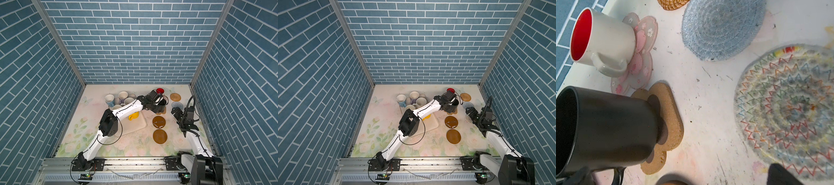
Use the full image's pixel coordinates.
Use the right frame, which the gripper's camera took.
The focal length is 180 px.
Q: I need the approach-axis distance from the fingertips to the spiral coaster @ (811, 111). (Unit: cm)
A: 5.4
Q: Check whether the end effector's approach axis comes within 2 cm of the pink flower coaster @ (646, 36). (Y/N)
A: N
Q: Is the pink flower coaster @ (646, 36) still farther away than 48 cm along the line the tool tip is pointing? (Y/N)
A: N
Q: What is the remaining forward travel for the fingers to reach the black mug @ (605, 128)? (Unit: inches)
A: 2.8
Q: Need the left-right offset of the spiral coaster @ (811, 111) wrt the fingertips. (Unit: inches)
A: right 4.3
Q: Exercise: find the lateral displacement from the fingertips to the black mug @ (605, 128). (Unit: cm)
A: left 7.0
